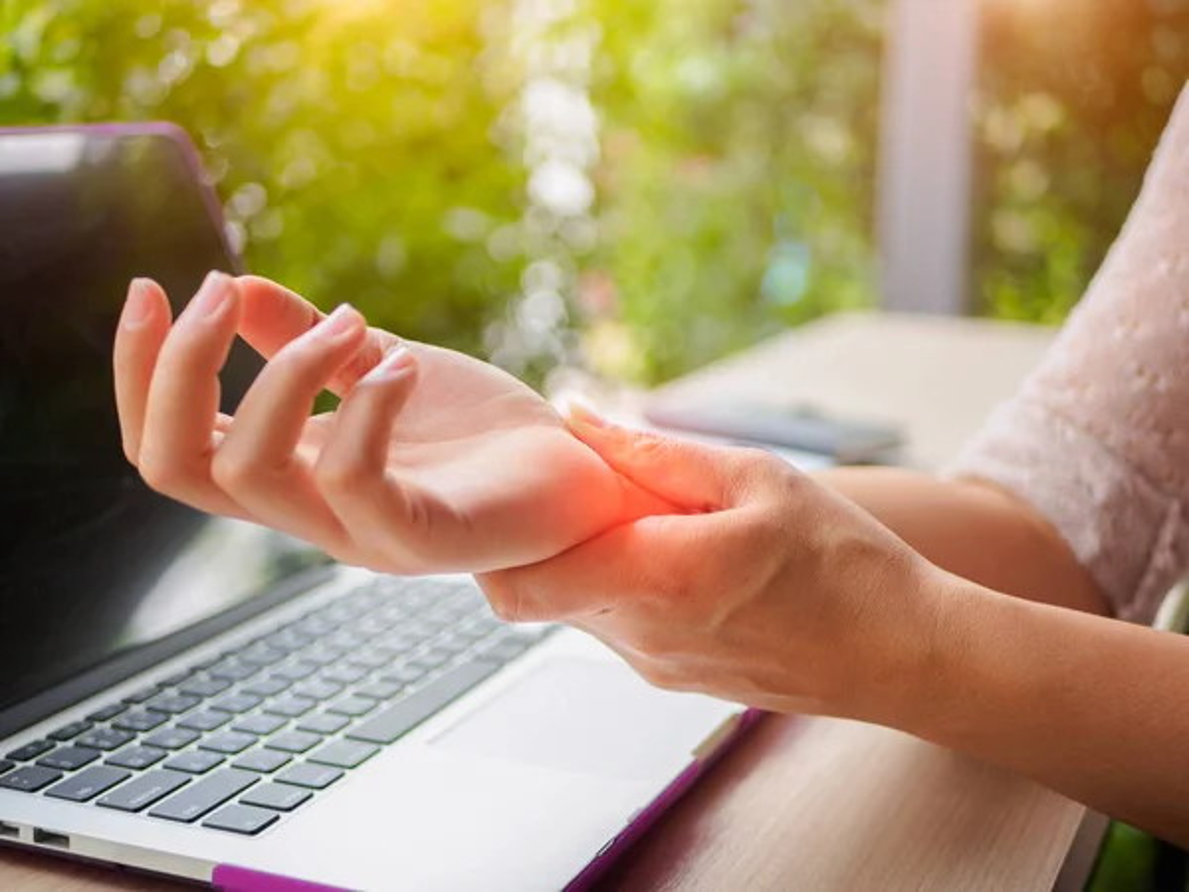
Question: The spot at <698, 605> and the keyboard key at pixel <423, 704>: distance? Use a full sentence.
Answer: The keyboard key at pixel <423, 704> lies at a distance from the spot at <698, 605> of about 17.1cm.

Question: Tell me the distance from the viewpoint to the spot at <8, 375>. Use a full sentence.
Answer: The spot at <8, 375> lies at roughly 86.6cm from the camera.

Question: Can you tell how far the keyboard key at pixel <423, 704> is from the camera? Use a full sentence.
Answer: Measured from the camera, the keyboard key at pixel <423, 704> is 88.1cm away.

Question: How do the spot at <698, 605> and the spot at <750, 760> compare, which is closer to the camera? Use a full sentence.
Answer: Out of the spot at <698, 605> and the spot at <750, 760>, closest to the camera is the spot at <698, 605>.

